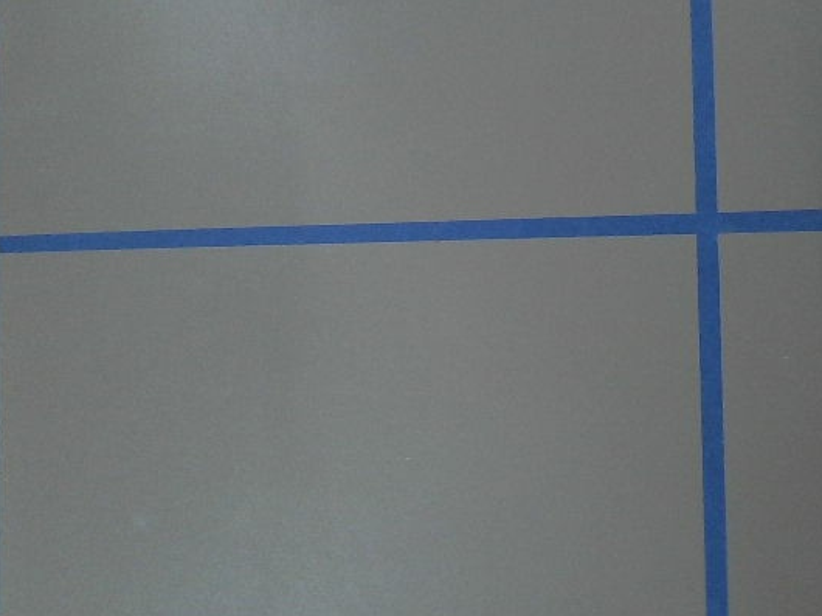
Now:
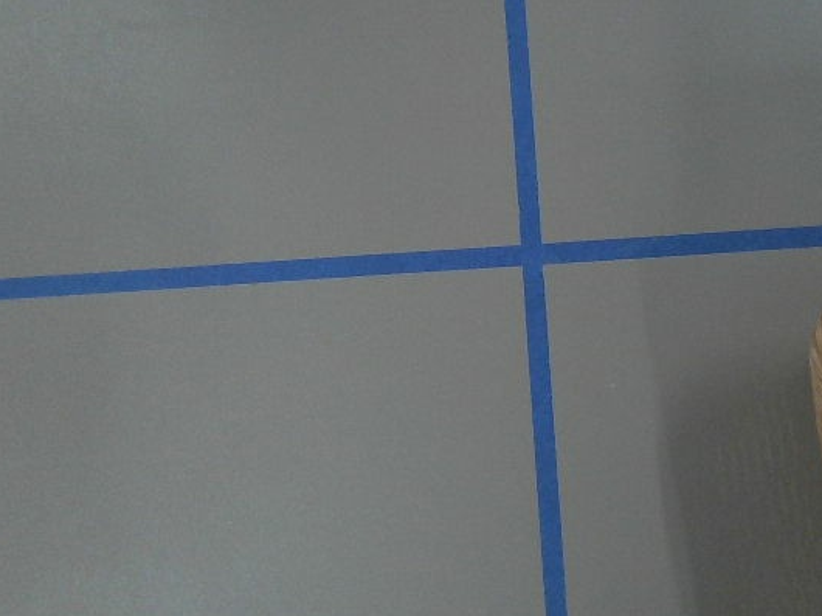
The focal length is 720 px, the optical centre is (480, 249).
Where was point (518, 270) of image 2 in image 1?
[692, 238]
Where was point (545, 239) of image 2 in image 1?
[721, 208]
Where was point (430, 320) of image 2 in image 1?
[601, 283]
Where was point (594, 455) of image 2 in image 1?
[763, 426]
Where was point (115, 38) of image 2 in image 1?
[320, 12]
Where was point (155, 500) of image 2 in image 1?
[342, 433]
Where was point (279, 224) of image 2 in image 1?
[461, 186]
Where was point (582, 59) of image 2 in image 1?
[768, 27]
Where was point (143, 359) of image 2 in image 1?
[335, 305]
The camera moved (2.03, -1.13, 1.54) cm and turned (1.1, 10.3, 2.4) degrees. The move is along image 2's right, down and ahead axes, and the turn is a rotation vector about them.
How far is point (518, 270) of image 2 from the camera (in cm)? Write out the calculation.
Same point in image 1: (692, 238)
Lens distortion: small
Without the rotation = (692, 238) rotated by (-1.1, -10.3, -2.4) degrees = (557, 246)
Parallax in x = 557 - 518 = 39 px
Pixels from centre = 557 - 480 = 77 px
Depth = (focal length · move right - pixels from centre · move ahead) / parallax = (720 · 2.03 - 77 · 1.54) / 39 = (1461.6 - 118.58) / 39 = 1343.02 / 39 = 34.4 cm
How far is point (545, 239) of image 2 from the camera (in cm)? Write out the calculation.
Same point in image 1: (721, 208)
Lens distortion: small
Without the rotation = (721, 208) rotated by (-1.1, -10.3, -2.4) degrees = (582, 216)
Parallax in x = 582 - 545 = 37 px
Pixels from centre = 582 - 480 = 102 px
Depth = (focal length · move right - pixels from centre · move ahead) / parallax = (720 · 2.03 - 102 · 1.54) / 37 = (1461.6 - 157.08) / 37 = 1304.52 / 37 = 35.3 cm
